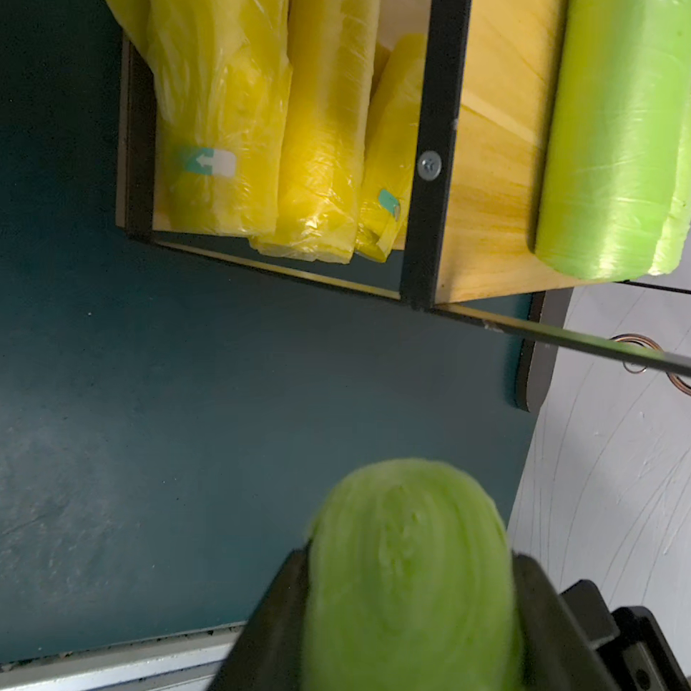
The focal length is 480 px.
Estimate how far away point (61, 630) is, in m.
0.236
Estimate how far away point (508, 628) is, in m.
0.078
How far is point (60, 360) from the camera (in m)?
0.215
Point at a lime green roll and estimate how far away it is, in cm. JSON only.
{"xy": [409, 630], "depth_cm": 7.4}
